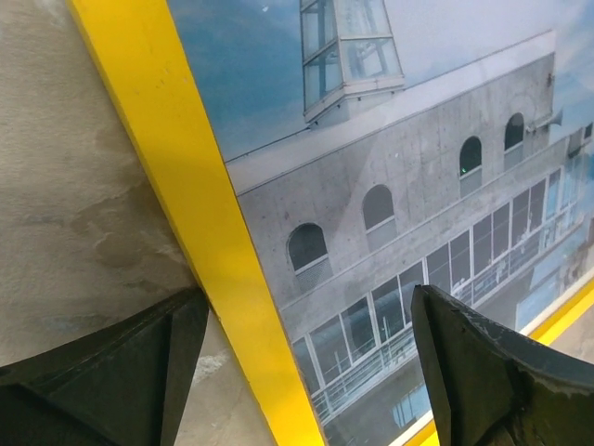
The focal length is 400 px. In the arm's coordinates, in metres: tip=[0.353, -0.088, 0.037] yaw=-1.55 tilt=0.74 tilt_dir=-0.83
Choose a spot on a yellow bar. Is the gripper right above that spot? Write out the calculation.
Yellow bar: at (126, 27)
Where the gripper would land: (285, 274)
Offset right in the image ≈ -0.045 m
Offset up in the image ≈ 0.088 m
Image right, in the arm's axes = (cos(yaw), sin(yaw)) = (cos(-1.55), sin(-1.55)) = (0.021, -1.000)
Image up, in the arm's axes = (-sin(yaw), cos(yaw)) = (1.000, 0.021)
Move = offset right × image right + offset up × image up = -0.045 × (0.021, -1.000) + 0.088 × (1.000, 0.021) = (0.087, 0.047) m
Goal = tip + move = (0.353, -0.088) + (0.087, 0.047) = (0.440, -0.041) m
Distance to move = √(0.087² + 0.047²) = 0.099 m
Lined up (within 0.02 m)? 0.099 ≥ 0.02, so no
